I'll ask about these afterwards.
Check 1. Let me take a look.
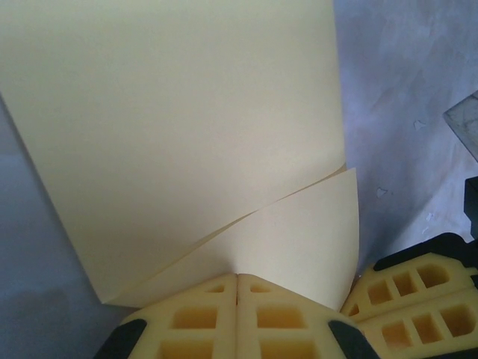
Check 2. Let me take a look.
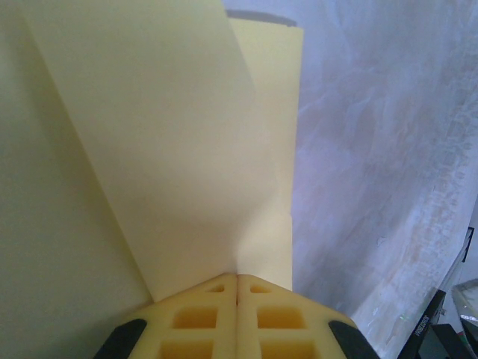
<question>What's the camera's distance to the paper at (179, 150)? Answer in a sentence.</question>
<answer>The depth is 6.8 cm.</answer>
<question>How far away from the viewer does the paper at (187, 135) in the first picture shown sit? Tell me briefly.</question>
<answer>7.8 cm from the camera.</answer>
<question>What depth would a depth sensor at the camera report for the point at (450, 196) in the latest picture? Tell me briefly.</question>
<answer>Depth: 32.7 cm.</answer>
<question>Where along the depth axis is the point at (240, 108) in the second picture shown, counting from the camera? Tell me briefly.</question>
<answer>7.8 cm.</answer>
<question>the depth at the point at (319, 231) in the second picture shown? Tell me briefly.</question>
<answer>Maybe 12.6 cm.</answer>
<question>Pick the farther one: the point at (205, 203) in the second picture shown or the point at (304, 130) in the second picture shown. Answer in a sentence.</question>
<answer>It would be the point at (304, 130) in the second picture shown.</answer>
